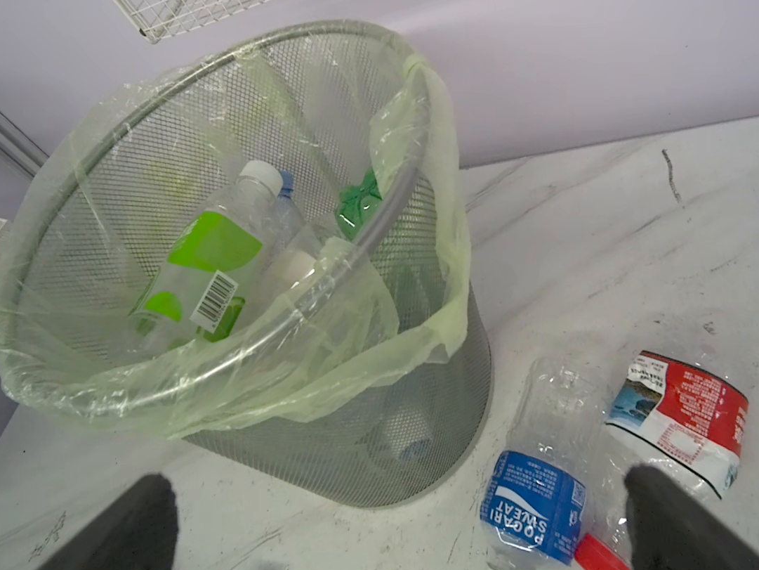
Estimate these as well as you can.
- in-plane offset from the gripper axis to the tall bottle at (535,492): Right: 92 mm, down: 197 mm.
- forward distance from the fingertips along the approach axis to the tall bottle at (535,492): 144 mm.
